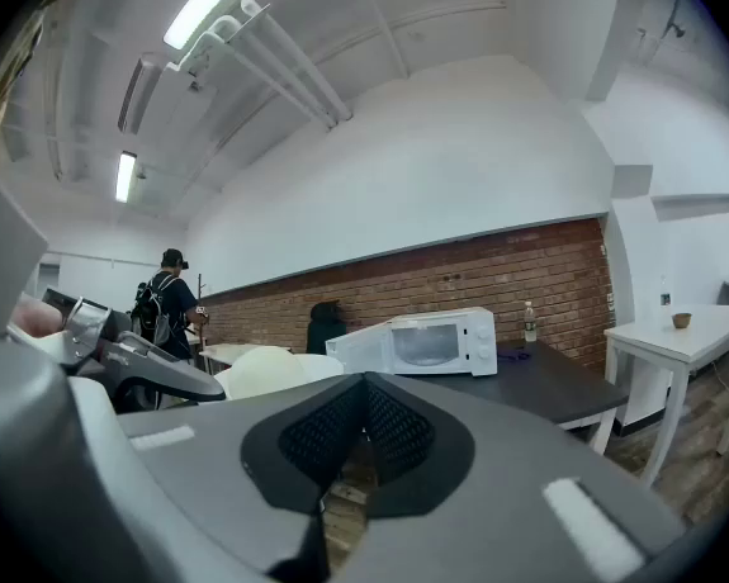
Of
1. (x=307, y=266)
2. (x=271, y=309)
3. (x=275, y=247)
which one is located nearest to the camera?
(x=307, y=266)

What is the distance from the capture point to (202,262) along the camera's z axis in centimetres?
263.2

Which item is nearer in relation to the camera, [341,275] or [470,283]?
[470,283]

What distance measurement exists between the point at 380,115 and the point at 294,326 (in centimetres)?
208.0

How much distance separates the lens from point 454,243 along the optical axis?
117.9 centimetres

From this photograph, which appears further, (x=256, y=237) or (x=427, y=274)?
(x=256, y=237)

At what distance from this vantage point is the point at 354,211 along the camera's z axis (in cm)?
135.9

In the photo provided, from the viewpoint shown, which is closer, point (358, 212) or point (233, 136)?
point (358, 212)

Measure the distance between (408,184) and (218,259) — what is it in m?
2.650

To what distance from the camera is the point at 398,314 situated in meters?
1.348

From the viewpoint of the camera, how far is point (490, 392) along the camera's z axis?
1.778ft

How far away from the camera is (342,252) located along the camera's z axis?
139.7 cm

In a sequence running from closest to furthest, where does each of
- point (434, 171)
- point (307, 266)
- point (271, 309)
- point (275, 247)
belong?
point (434, 171)
point (307, 266)
point (275, 247)
point (271, 309)

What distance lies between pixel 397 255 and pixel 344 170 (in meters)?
0.847

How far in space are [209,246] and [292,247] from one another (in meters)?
2.010

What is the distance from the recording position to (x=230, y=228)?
86.62 inches

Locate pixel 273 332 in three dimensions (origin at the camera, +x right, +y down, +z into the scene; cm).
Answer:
(-98.1, 45.0, 193.8)

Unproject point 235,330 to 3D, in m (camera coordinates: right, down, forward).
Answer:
(-1.758, 0.541, 2.313)

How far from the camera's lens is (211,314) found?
269.9 cm

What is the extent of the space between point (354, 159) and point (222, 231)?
7.160 ft

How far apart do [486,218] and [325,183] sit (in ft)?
4.227

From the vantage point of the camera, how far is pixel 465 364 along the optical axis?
2.341 ft

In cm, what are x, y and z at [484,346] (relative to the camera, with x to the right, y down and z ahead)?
(46.0, 21.6, 65.1)
